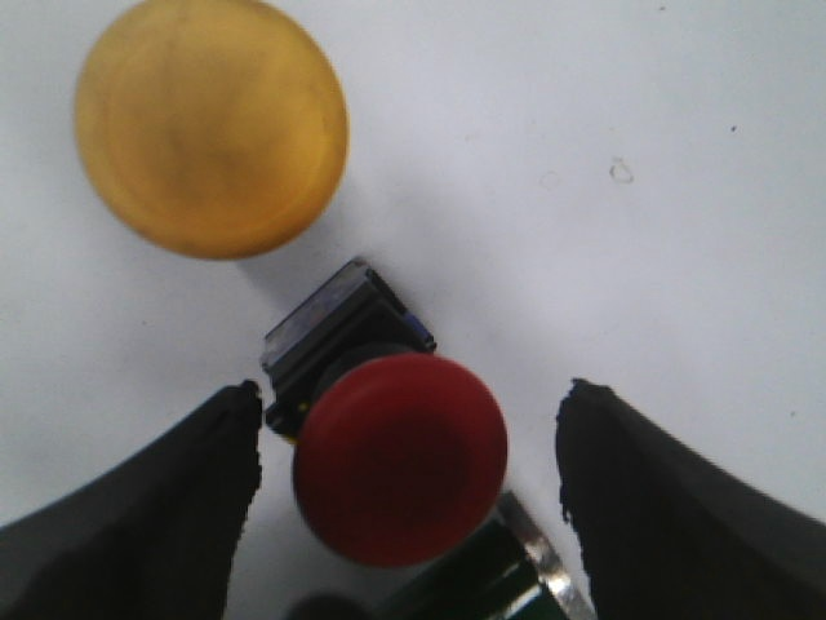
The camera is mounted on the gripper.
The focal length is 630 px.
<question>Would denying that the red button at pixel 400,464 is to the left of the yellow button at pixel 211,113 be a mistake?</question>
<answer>No.</answer>
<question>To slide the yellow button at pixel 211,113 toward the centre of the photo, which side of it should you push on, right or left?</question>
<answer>Left.</answer>
